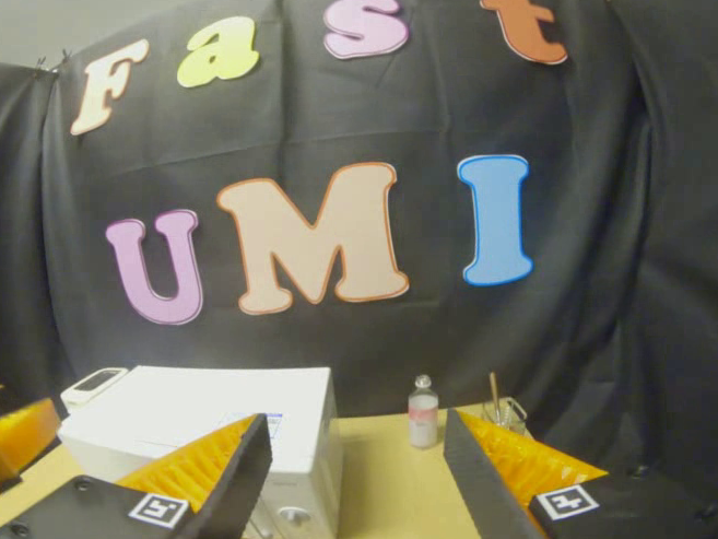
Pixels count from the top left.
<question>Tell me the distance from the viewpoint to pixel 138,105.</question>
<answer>25.2 inches</answer>
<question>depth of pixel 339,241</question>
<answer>27.1 inches</answer>
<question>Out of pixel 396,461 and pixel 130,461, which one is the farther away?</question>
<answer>pixel 396,461</answer>
